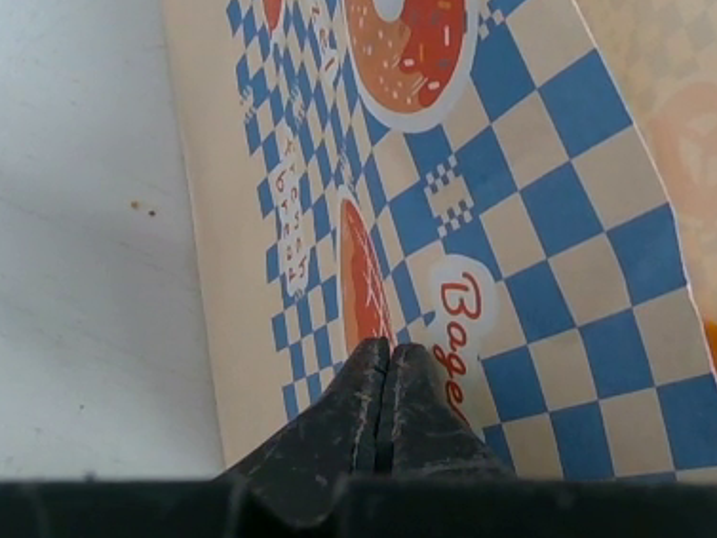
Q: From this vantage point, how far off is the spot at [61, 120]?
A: The spot at [61, 120] is at a depth of 36.0 cm.
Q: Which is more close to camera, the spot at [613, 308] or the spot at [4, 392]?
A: Comparing the spot at [613, 308] with the spot at [4, 392], the nearer to the camera is the spot at [613, 308].
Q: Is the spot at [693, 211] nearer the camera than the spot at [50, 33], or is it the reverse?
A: Looking at the spot at [693, 211] and the spot at [50, 33], what sits nearer the lens is the spot at [693, 211].
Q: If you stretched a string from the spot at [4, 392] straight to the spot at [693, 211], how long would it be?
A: The segment joining the spot at [4, 392] and the spot at [693, 211] has a length of 28.6 cm.
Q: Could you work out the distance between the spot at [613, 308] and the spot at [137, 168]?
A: Between the spot at [613, 308] and the spot at [137, 168], the distance is 30.0 cm.
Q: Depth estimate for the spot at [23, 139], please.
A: In camera coordinates, the spot at [23, 139] has a depth of 35.3 cm.
